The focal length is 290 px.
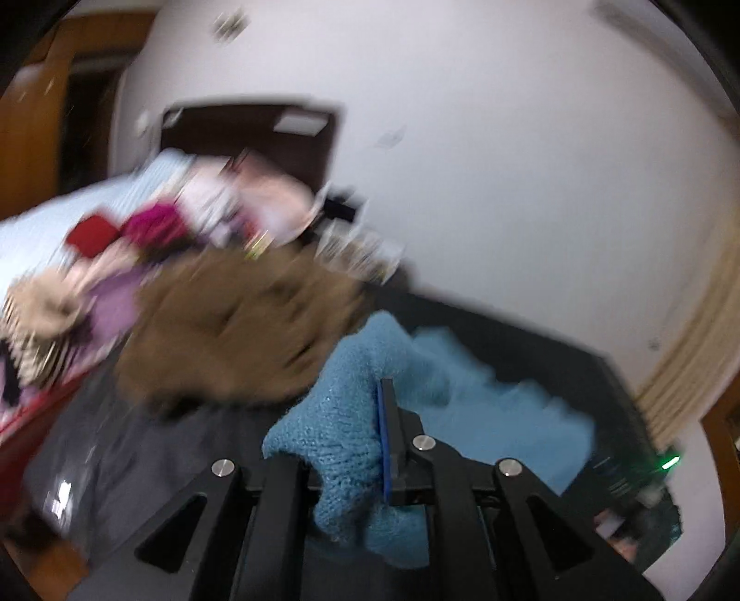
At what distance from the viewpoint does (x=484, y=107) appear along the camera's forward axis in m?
0.82

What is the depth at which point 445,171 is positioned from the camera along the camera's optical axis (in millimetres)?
1011

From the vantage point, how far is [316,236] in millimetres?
1127

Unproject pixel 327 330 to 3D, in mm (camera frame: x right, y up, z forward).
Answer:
(-45, -21, 336)

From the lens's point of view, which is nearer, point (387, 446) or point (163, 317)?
point (387, 446)

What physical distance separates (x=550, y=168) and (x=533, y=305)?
1.902 ft

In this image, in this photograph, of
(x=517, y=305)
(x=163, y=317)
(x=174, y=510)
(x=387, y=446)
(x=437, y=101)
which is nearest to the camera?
(x=174, y=510)

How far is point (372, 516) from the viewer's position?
77 millimetres

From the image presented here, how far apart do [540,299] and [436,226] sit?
54.7 cm

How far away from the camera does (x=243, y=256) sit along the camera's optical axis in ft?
1.11

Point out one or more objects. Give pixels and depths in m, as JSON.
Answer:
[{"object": "dark bedsheet", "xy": [162, 444], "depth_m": 0.218}, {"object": "blue knit sweater", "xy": [352, 416], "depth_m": 0.094}]

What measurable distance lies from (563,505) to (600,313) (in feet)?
4.25

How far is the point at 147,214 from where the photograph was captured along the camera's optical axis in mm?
776

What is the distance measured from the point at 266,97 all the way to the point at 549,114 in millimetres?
1390

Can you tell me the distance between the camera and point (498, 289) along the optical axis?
3.644 ft

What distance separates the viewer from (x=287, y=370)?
31.0 cm

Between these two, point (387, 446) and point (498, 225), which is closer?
point (387, 446)

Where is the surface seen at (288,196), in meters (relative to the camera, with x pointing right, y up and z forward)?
(-0.337, 0.509, 1.144)
